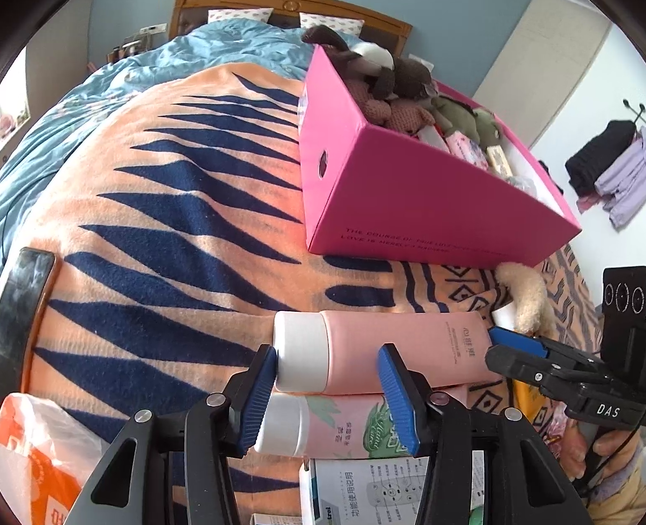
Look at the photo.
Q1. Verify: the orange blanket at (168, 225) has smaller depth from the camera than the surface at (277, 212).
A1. yes

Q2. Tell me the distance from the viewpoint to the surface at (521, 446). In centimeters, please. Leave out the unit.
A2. 4.4

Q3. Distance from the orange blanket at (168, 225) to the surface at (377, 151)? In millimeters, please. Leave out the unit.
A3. 152

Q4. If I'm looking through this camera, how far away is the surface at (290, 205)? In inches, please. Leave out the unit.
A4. 8.3

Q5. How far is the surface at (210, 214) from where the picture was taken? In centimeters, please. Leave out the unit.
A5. 17.6

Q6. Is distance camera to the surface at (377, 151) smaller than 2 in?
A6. no

